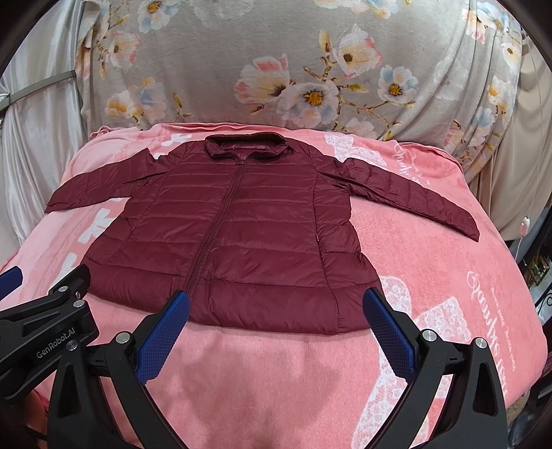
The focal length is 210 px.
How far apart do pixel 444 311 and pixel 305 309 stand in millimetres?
246

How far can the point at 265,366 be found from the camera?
0.705 ft

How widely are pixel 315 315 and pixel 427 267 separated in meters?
0.248

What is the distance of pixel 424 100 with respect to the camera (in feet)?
1.717

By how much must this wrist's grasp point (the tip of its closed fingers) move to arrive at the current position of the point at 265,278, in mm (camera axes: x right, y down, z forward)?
(-18, 25, 157)

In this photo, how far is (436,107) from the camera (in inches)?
20.62

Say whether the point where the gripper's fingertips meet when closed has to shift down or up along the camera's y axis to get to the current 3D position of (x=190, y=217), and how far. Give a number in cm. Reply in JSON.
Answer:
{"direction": "up", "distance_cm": 6.5}

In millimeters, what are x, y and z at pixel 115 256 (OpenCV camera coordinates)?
(-282, 41, 291)

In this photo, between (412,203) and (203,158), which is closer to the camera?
(412,203)

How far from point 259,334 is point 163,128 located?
0.790m

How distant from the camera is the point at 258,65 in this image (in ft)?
1.621

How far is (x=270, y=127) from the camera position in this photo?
0.699 m

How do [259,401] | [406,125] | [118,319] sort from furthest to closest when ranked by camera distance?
1. [406,125]
2. [118,319]
3. [259,401]

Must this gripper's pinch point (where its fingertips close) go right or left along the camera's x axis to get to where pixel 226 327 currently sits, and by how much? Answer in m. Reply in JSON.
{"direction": "left", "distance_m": 0.065}

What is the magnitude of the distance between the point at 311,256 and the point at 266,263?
68mm

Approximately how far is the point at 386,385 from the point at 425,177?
26.21 inches

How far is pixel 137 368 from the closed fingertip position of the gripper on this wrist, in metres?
0.093

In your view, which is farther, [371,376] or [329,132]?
[329,132]

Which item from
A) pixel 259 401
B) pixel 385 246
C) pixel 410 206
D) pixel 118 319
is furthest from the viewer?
pixel 410 206

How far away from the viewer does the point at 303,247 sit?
12.89 inches

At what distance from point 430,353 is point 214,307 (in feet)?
0.796

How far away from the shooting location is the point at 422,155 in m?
0.641

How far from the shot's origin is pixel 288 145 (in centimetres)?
55.7

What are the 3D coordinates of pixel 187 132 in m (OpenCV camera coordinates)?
(-0.331, -0.369, 0.679)

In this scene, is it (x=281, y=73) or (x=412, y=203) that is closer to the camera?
(x=412, y=203)

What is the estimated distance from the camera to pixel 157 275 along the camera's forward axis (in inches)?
10.76

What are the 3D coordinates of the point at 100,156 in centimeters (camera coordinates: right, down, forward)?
(-59.5, -25.4, 50.0)
